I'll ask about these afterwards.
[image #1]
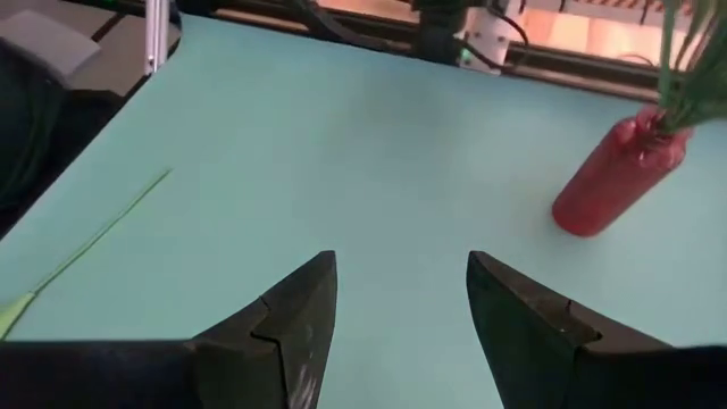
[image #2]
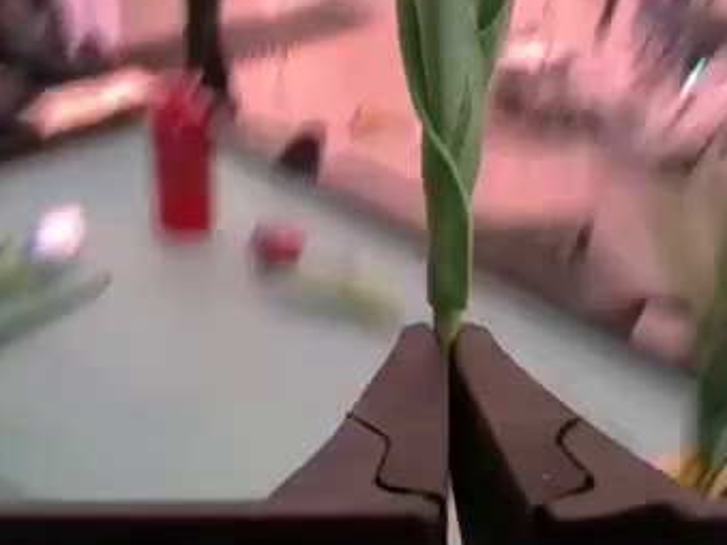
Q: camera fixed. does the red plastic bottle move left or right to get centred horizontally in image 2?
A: right
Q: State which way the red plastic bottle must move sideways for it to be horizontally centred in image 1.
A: left
